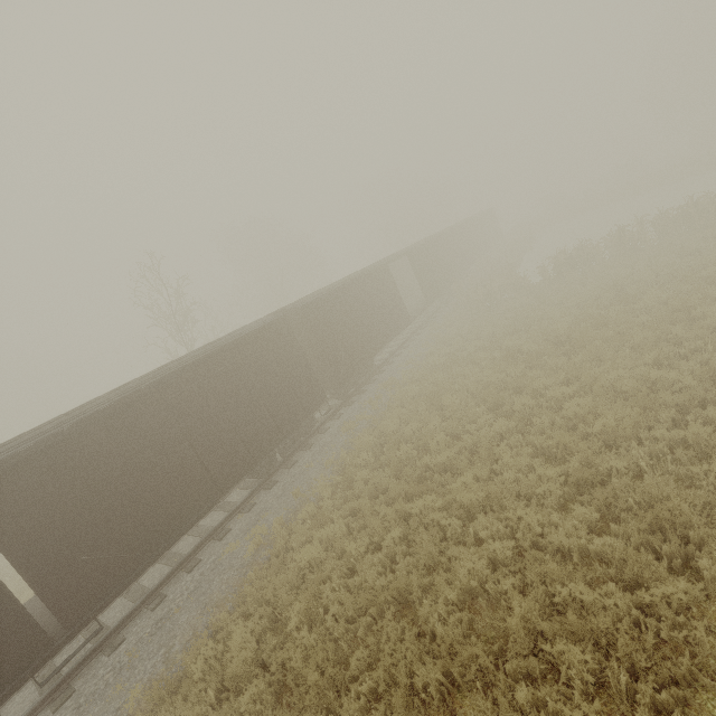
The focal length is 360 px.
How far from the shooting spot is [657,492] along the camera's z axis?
601 cm

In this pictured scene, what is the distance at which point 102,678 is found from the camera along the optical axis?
24.1 feet

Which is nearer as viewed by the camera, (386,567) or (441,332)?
(386,567)

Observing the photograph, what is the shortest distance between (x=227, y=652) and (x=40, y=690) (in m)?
4.33

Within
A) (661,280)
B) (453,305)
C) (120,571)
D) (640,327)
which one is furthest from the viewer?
(453,305)

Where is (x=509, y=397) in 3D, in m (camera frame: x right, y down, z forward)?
(4.71, 1.24, 11.13)

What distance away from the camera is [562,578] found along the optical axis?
5.38 metres

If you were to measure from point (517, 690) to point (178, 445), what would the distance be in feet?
27.9

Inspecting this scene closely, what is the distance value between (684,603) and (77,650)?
10.1 meters

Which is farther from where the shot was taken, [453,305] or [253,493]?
[453,305]

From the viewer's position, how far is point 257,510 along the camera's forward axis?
1084cm

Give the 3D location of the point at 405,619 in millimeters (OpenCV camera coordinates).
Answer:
(838, 4606, 6312)

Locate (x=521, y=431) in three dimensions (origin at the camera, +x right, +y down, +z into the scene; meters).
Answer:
(4.42, 1.98, 9.66)

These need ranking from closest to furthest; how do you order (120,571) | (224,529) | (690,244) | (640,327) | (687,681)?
(687,681) → (120,571) → (224,529) → (640,327) → (690,244)

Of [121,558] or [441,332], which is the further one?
[441,332]

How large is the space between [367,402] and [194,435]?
725 cm

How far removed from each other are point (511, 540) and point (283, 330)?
962 cm

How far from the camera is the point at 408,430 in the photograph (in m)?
11.5

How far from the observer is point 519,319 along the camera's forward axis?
17.1 meters

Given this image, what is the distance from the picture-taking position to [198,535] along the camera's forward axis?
1088 centimetres
